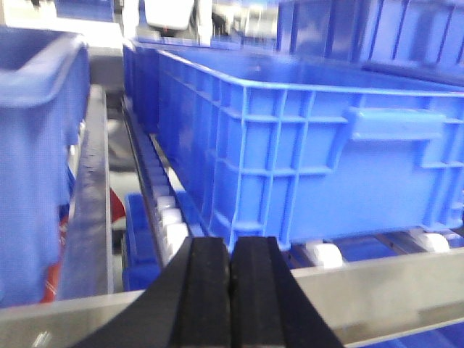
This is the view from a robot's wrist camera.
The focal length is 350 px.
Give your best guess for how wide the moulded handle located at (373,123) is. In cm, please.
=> About 2.9 centimetres.
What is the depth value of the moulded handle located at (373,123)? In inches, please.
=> About 12.5 inches.
